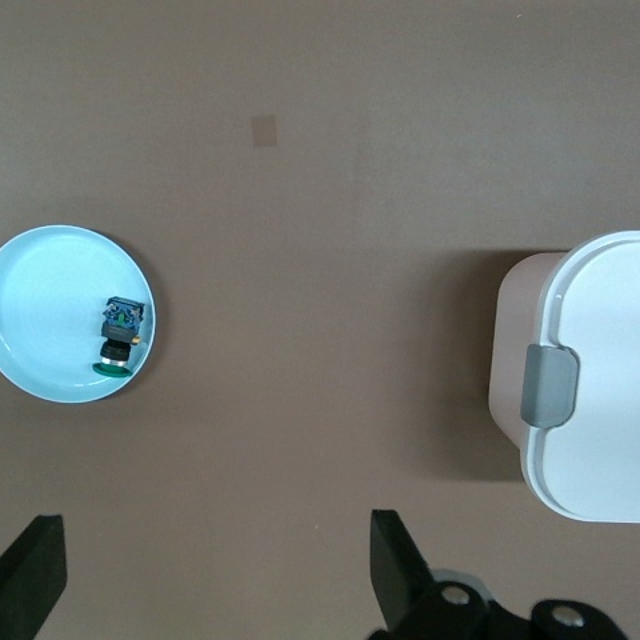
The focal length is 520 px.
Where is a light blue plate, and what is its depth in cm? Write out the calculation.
Location: (46, 286)
Edge pixels: (65, 226), (65, 402)
Apparent size = 402 - 226 = 176 px
Actual size ~ 18.3 cm
Distance from the camera = focal length * actual size / apparent size = 520 * 18.3 / 176 = 54.1 cm
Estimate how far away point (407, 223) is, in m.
0.523
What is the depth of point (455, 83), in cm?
49.8
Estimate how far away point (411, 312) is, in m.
0.540
